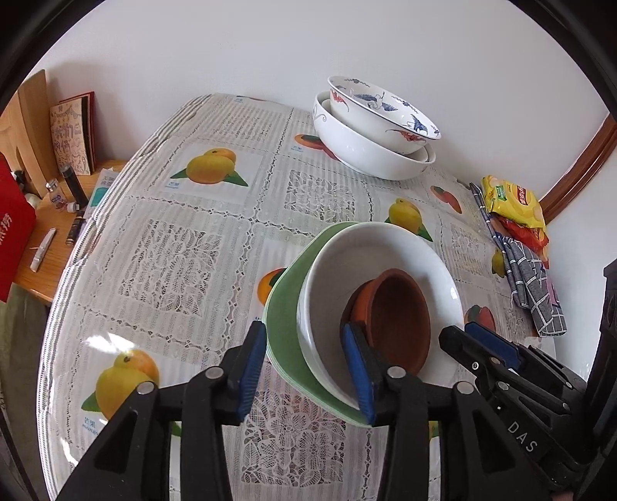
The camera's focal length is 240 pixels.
Is the gap between the camera and the spot at (423, 235) smaller than 600 mm? Answer yes or no.
Answer:
yes
Is the gap between the camera and the spot at (233, 439) smaller than 290 mm? Answer yes or no.
Answer:
yes
Is the gap between the camera and the spot at (283, 171) smaller than 600 mm? Answer yes or no.
Answer:
yes
